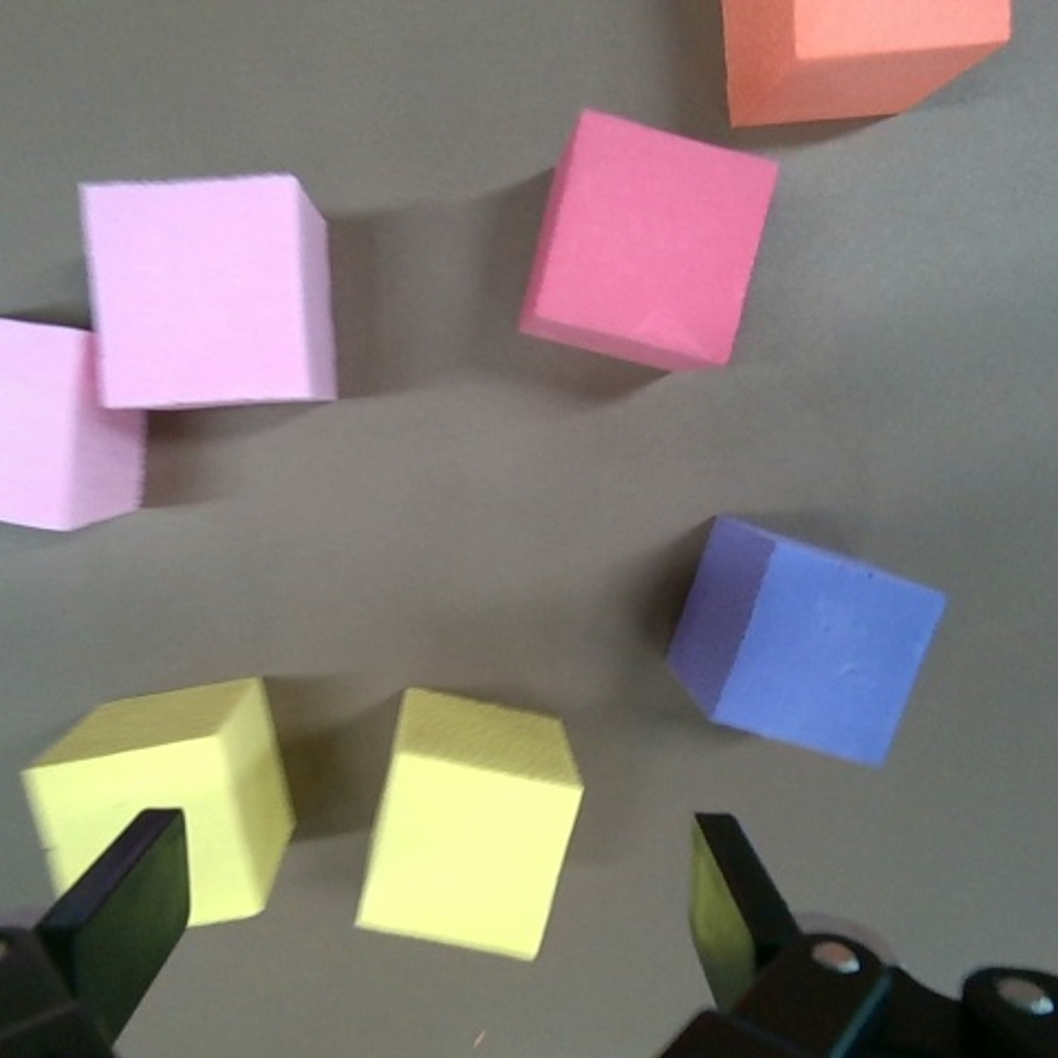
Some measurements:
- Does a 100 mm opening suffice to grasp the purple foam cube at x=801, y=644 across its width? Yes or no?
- yes
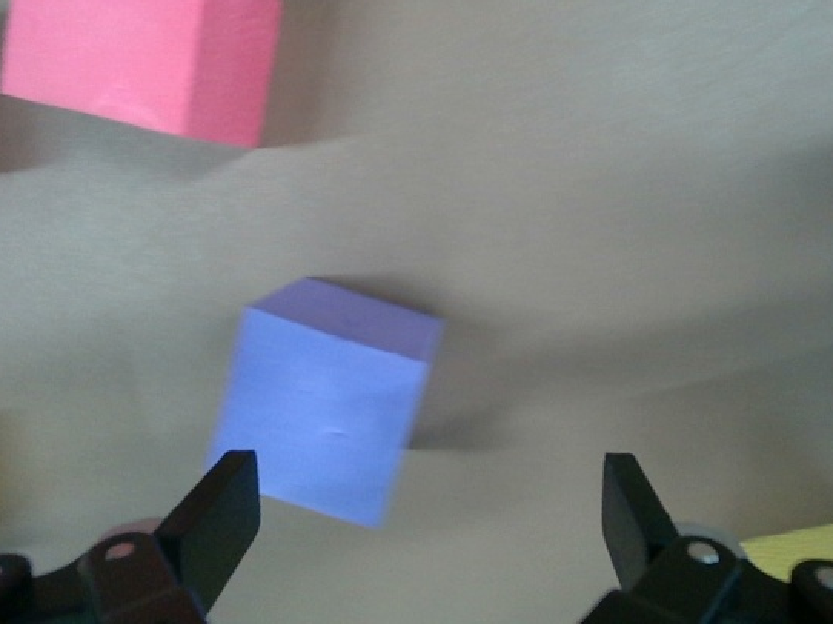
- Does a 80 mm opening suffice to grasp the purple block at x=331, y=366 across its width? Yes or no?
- yes
